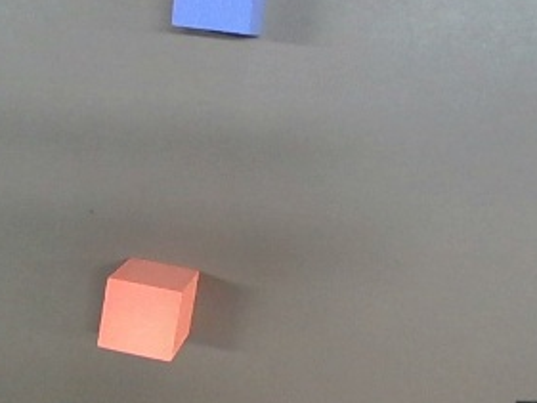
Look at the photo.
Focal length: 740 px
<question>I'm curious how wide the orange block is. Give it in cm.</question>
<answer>The real width of the orange block is roughly 7.0 centimeters.</answer>
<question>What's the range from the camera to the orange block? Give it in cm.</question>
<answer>From where the picture was taken, the orange block is about 59.4 centimeters away.</answer>
